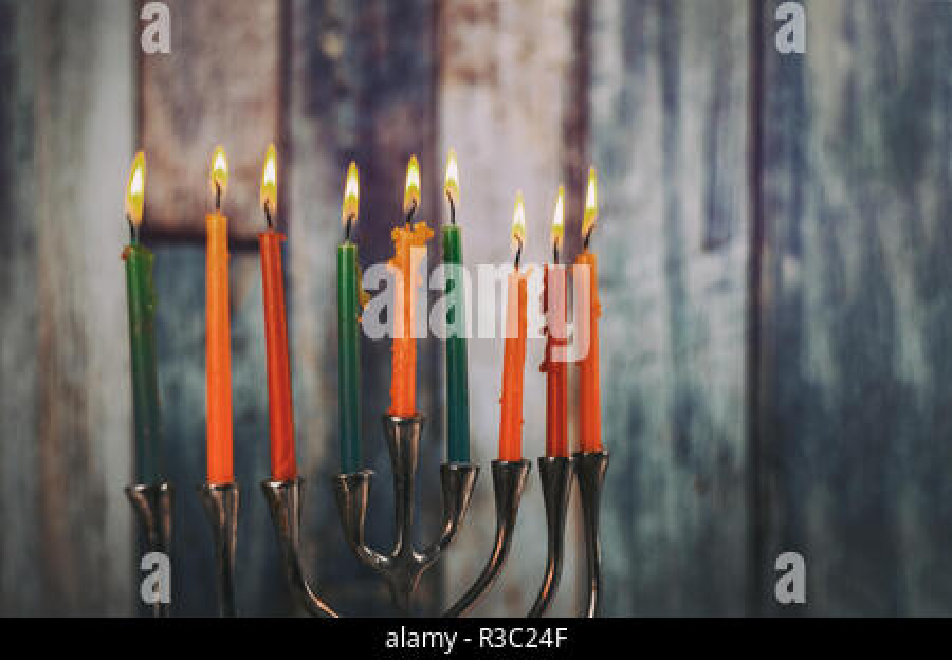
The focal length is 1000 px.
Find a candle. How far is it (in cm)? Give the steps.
Pixel: (218, 333)
Edges: (218, 147), (218, 481)
Size in pixels = 481 - 147 = 334 px
Real size ≈ 10.8 cm
Distance from the camera = focal length * real size / size in pixels = 1000 * 10.8 / 334 = 32.3 cm
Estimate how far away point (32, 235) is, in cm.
43.3
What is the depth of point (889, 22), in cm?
45.8
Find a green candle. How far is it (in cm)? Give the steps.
Pixel: (144, 339)
Edges: (136, 157), (149, 483)
Size in pixels = sqrt((149 - 136)^2 + (483 - 157)^2) = 326 px
Real size ≈ 10.4 cm
Distance from the camera = focal length * real size / size in pixels = 1000 * 10.4 / 326 = 31.9 cm
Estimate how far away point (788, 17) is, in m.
0.455
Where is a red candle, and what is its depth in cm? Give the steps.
Pixel: (276, 335)
Edges: (271, 144), (284, 479)
Size in pixels = sqrt((284 - 271)^2 + (479 - 144)^2) = 335 px
Real size ≈ 11.1 cm
Distance from the camera = focal length * real size / size in pixels = 1000 * 11.1 / 335 = 33.1 cm
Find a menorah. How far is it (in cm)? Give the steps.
Pixel: (403, 546)
Edges: (144, 534), (597, 517)
Size in pixels = sqrt((597 - 144)^2 + (534 - 517)^2) = 453 px
Real size ≈ 16.3 cm
Distance from the camera = focal length * real size / size in pixels = 1000 * 16.3 / 453 = 36.0 cm
